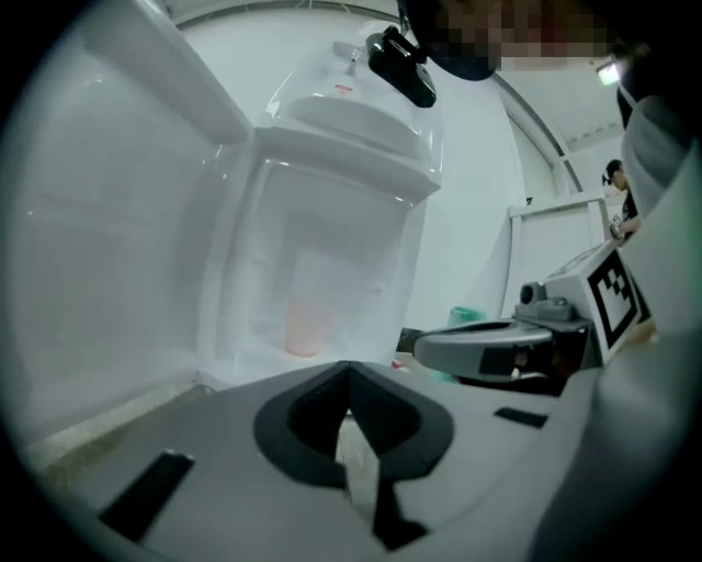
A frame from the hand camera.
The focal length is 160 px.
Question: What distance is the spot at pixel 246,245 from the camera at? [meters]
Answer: 0.219 m

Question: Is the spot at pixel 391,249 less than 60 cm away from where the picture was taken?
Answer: Yes

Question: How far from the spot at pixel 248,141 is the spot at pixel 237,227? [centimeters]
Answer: 12.4 cm

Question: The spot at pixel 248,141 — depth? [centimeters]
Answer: 16.5 cm

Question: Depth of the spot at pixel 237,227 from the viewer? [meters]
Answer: 0.204 m

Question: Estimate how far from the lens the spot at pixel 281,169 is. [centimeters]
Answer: 22.3 cm

